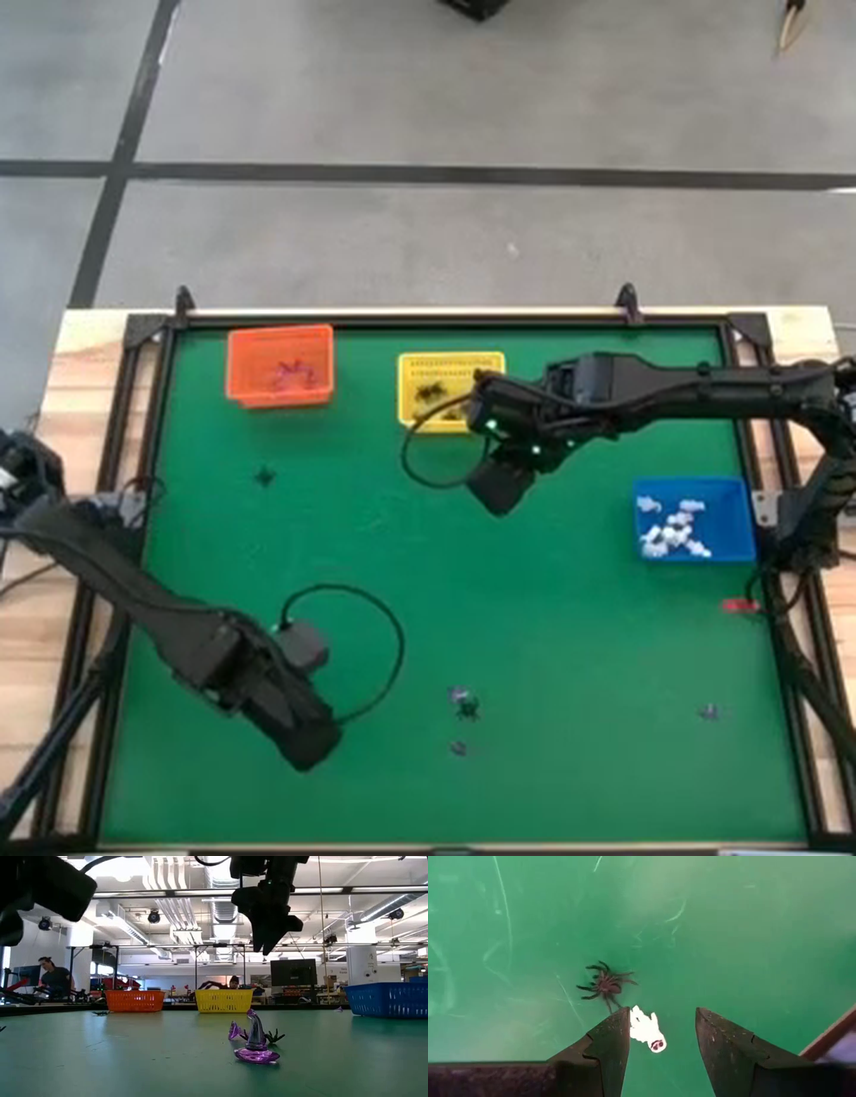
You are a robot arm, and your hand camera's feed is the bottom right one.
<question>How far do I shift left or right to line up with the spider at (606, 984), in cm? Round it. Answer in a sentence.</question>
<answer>The left-right offset of the spider at (606, 984) with respect to the end effector is 3 centimeters left.</answer>
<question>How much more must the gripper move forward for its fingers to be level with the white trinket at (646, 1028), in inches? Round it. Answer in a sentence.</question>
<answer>In the gripper's forward direction, the gap from the tips to the white trinket at (646, 1028) measures 1 inch.</answer>
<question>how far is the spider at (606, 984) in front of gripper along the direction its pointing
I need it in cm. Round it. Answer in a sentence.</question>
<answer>Projected onto the approach axis, the distance from the fingertips to the spider at (606, 984) comes to 3 centimeters.</answer>
